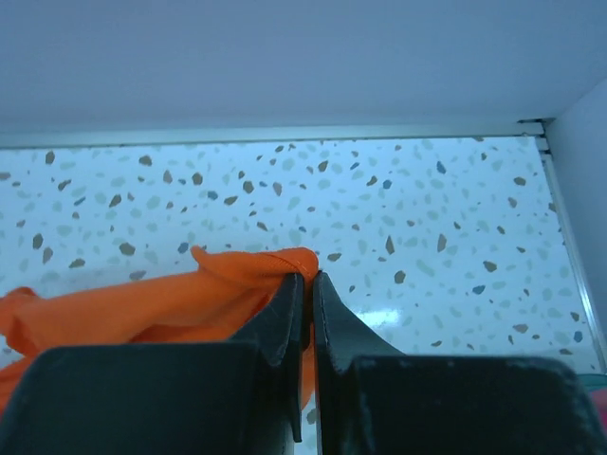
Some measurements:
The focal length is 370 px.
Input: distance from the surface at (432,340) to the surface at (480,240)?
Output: approx. 16.1cm
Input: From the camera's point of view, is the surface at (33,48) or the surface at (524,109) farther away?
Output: the surface at (524,109)
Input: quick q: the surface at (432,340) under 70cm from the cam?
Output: yes
